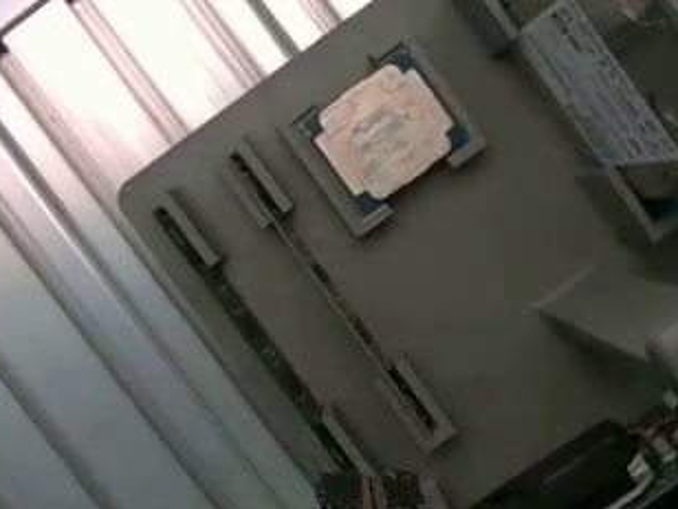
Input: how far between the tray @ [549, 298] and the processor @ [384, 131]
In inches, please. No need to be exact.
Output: About 4 in apart.
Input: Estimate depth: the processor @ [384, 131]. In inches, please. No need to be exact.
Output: About 14 in.
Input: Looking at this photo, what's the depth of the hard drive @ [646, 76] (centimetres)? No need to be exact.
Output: Maybe 25 cm.
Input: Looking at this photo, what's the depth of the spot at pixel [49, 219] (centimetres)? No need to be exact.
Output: 37 cm.
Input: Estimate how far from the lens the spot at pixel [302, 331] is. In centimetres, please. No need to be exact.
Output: The depth is 36 cm.
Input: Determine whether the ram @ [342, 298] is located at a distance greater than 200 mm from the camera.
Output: Yes.
